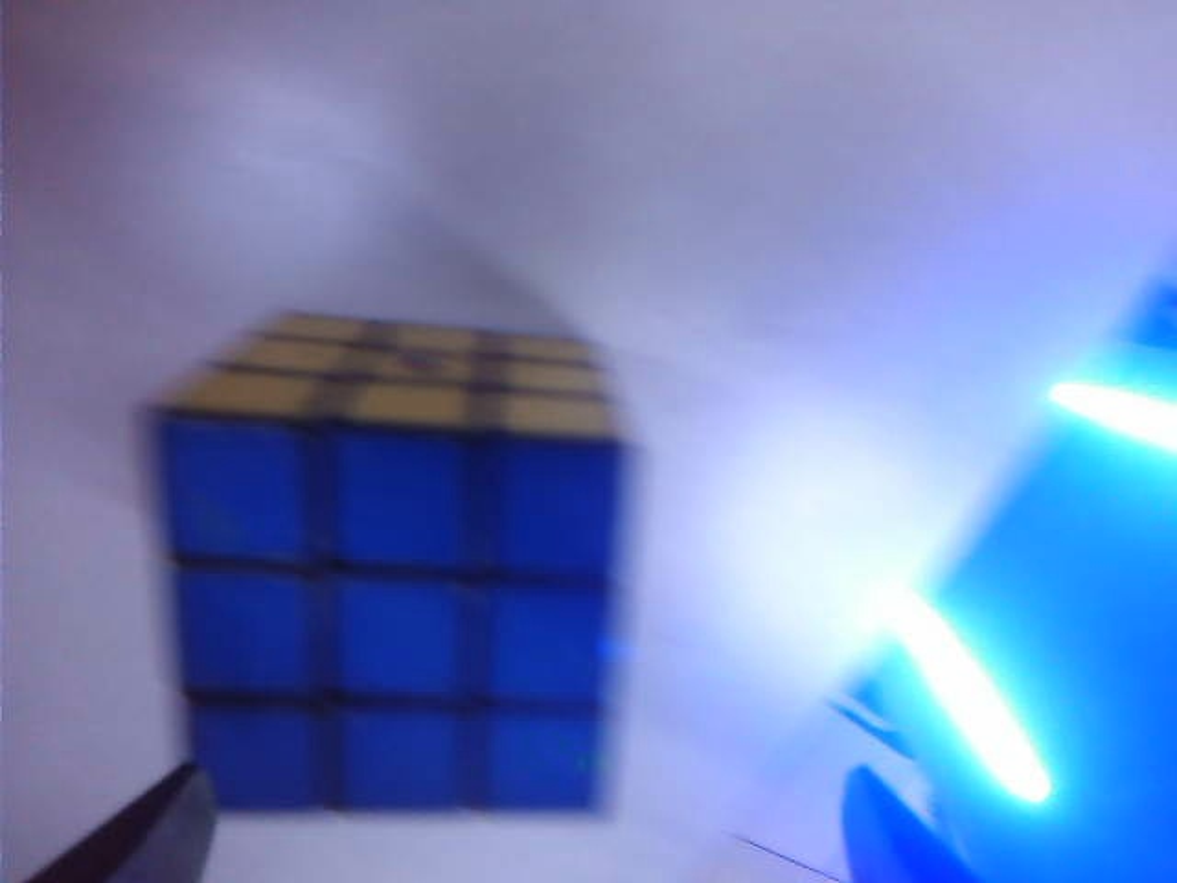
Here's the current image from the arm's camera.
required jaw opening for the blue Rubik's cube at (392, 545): 5 cm
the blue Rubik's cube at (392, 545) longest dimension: 8 cm
